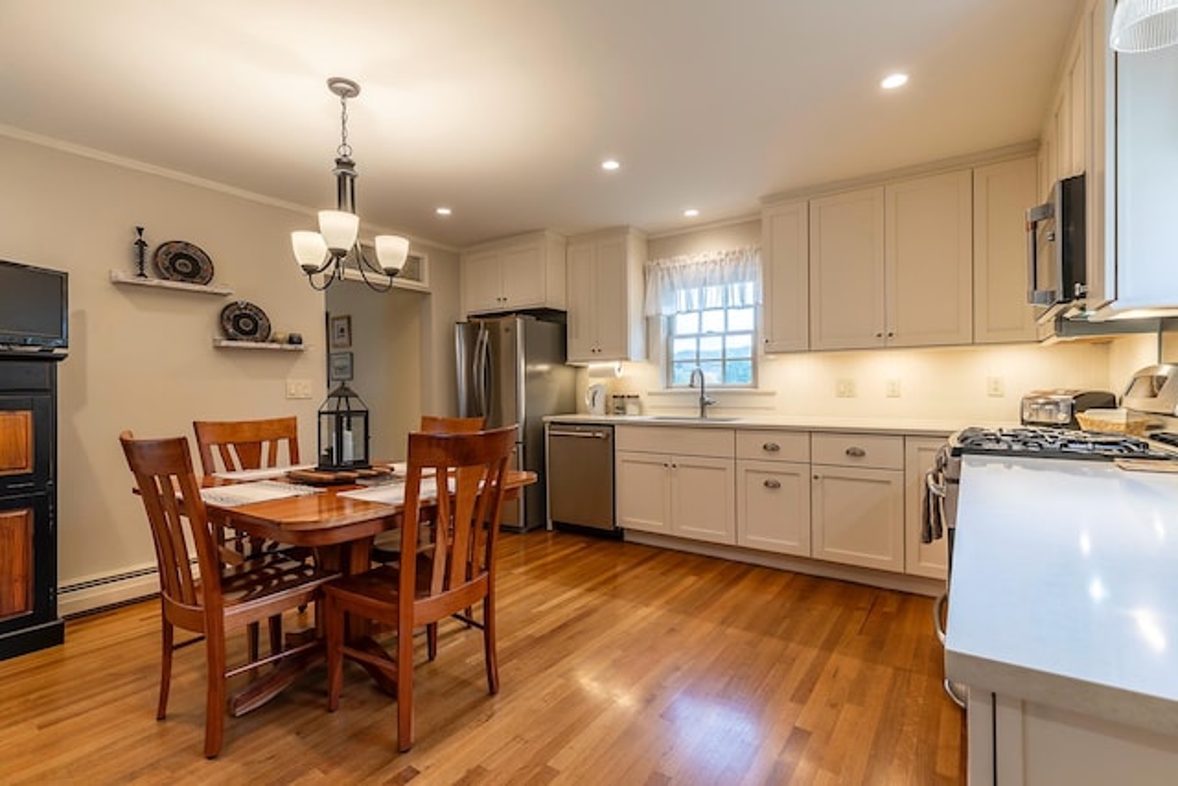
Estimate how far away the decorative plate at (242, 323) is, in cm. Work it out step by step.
Edge pixels: (218, 321), (270, 321)
True span ≈ 32.1 cm
Span in pixels = 270 - 218 = 52 px
Focal length ≈ 550 px
Depth = focal length * true span / span in pixels = 550 * 32.1 / 52 = 339.5 cm
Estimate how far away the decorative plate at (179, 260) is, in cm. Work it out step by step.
Edge pixels: (151, 257), (214, 265)
True span ≈ 35.9 cm
Span in pixels = sqrt((214 - 151)^2 + (265 - 257)^2) = 64 px
Depth = focal length * true span / span in pixels = 550 * 35.9 / 64 = 308.5 cm
